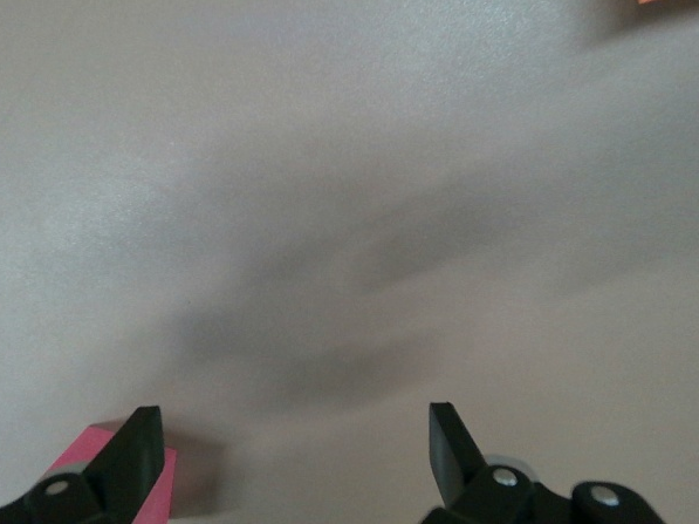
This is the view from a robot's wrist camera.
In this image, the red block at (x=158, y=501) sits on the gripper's left.
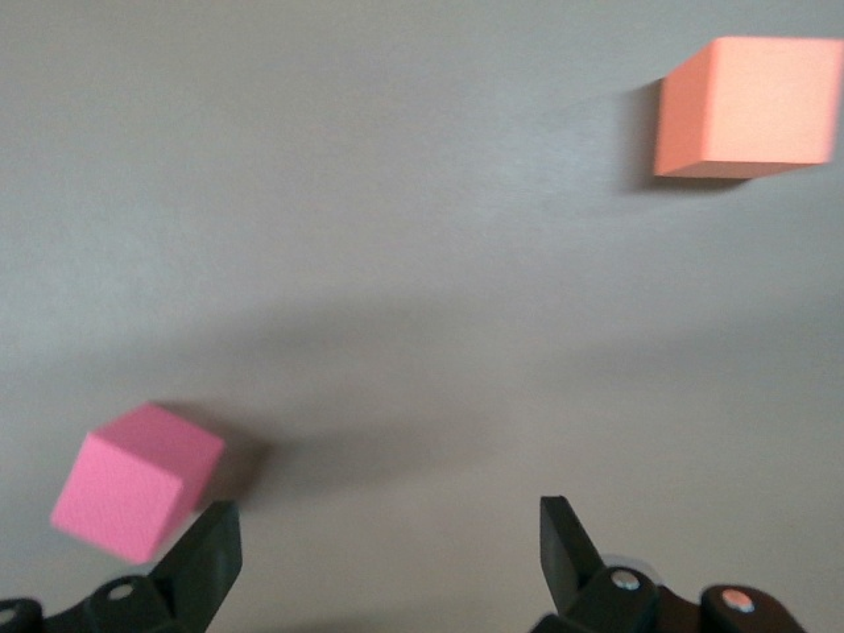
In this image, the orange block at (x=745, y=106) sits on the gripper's right.
